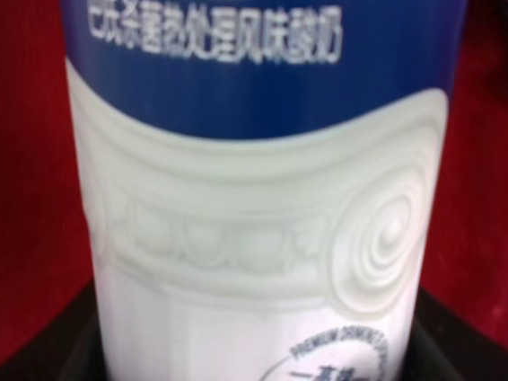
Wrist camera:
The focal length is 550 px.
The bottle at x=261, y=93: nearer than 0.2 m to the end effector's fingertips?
yep
